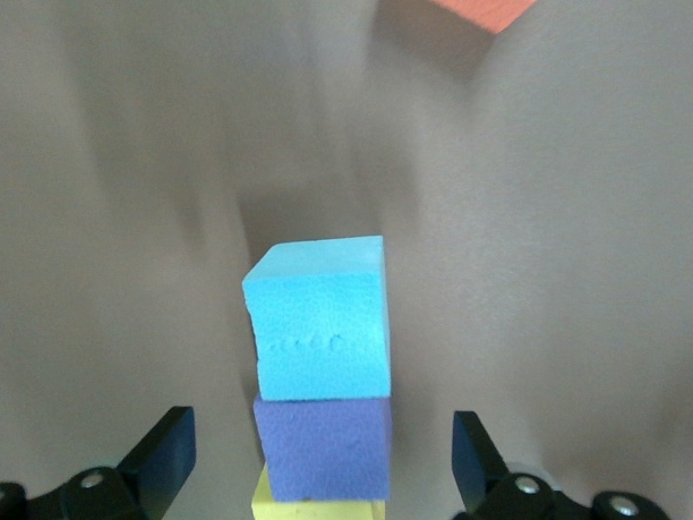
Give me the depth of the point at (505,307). 23.7 cm
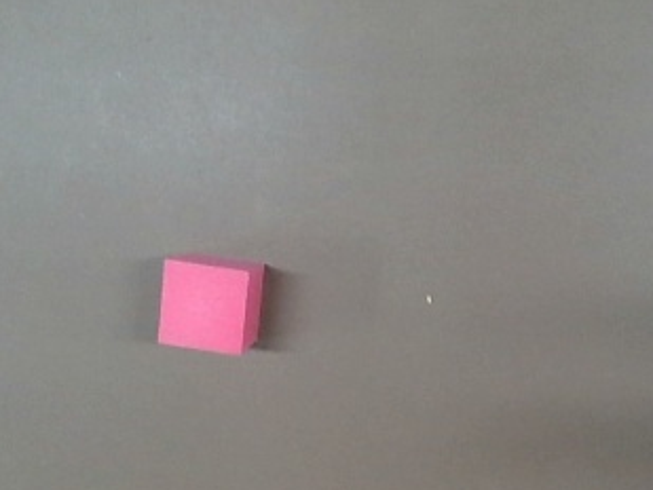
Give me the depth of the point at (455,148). 60.1 cm
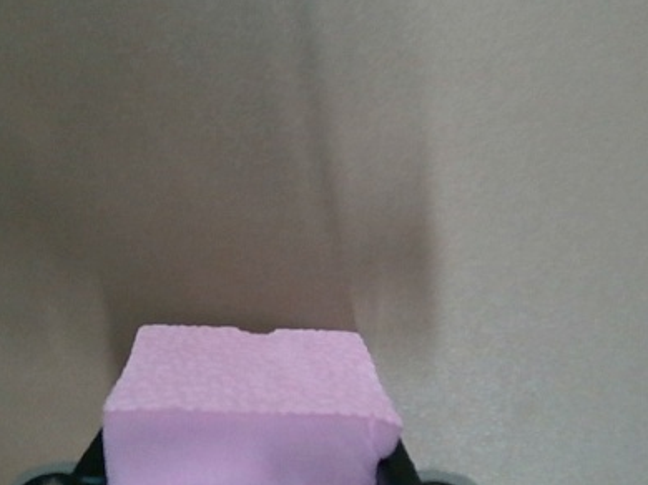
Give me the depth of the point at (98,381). 18.6 cm
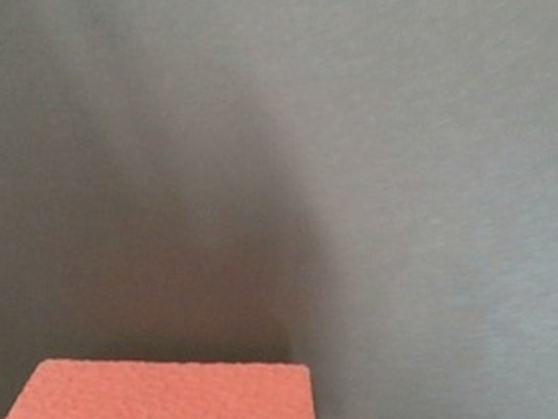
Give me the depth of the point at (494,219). 17.2 cm
